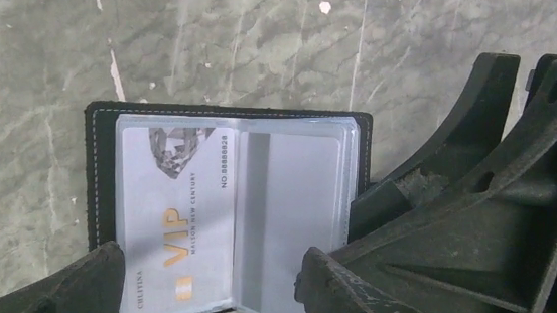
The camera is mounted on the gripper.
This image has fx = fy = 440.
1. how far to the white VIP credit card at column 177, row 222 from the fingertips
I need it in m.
0.053 metres
